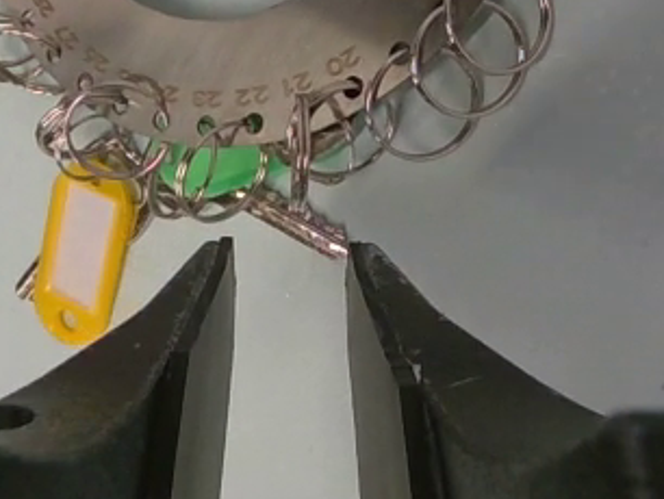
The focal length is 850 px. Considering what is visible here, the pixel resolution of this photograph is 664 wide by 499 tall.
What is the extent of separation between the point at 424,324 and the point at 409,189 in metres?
0.08

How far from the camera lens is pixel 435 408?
0.259ft

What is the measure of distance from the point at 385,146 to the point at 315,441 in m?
0.07

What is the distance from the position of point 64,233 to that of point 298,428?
77mm

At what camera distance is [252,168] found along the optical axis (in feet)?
0.63

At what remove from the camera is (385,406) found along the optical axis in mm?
84

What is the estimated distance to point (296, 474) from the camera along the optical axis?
0.668 feet

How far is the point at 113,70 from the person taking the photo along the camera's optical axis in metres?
0.20

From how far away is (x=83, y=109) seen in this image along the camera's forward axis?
21.0 centimetres

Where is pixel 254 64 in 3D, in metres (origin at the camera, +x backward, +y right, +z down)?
(-0.189, -0.017, -0.042)

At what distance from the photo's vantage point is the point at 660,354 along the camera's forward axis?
0.17 m

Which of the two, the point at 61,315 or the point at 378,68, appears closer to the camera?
the point at 378,68

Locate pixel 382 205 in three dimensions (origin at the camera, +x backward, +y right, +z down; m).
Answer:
(-0.185, 0.011, -0.010)

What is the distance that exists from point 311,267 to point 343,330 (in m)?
0.02

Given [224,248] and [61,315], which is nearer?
[224,248]

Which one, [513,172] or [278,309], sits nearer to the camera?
[513,172]

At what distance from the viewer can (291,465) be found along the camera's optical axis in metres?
0.20

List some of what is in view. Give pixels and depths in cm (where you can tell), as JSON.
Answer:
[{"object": "yellow tag", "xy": [85, 257], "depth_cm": 21.4}, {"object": "keyring", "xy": [244, 50]}, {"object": "small silver key", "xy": [320, 224], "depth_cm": 19.0}, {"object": "green tag", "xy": [222, 165], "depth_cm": 19.5}]
